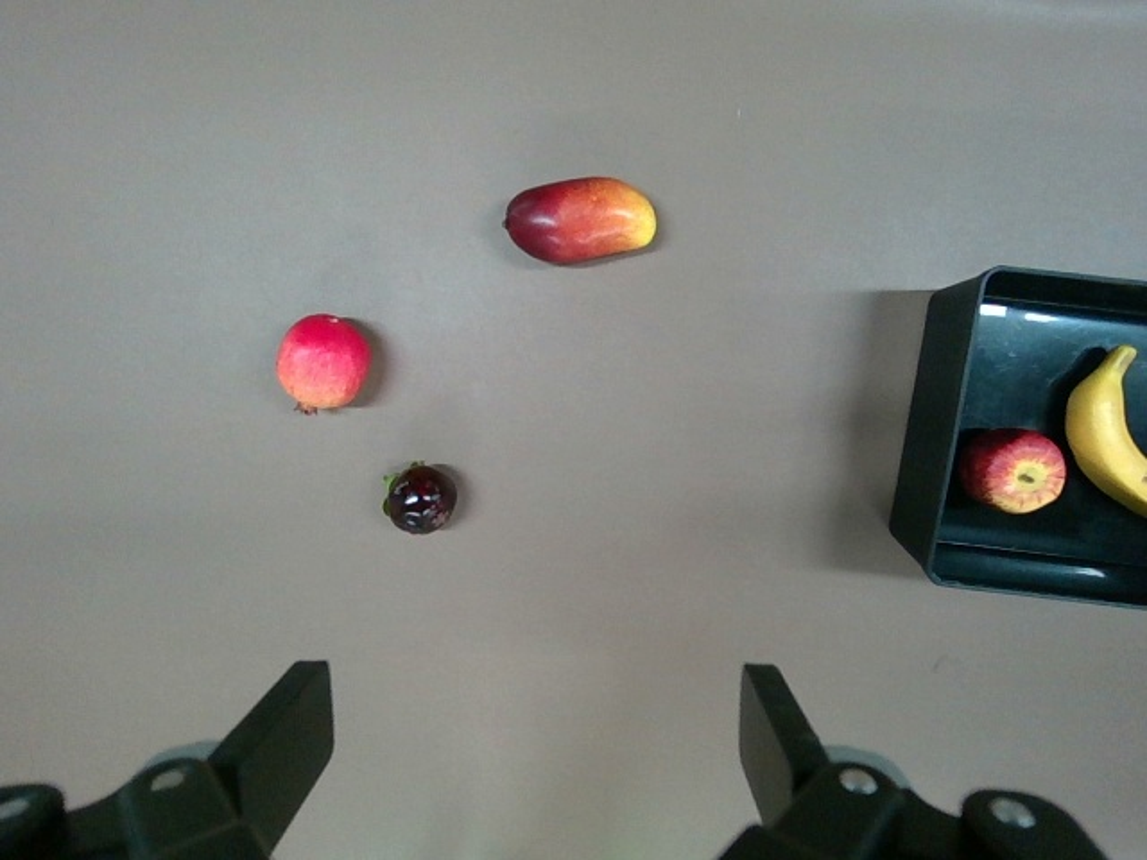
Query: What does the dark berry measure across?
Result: 5.7 centimeters
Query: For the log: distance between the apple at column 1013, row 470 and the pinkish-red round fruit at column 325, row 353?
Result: 56.1 centimeters
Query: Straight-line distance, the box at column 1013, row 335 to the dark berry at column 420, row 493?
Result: 53.0 centimeters
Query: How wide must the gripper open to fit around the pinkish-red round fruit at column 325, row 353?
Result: 7.7 centimeters
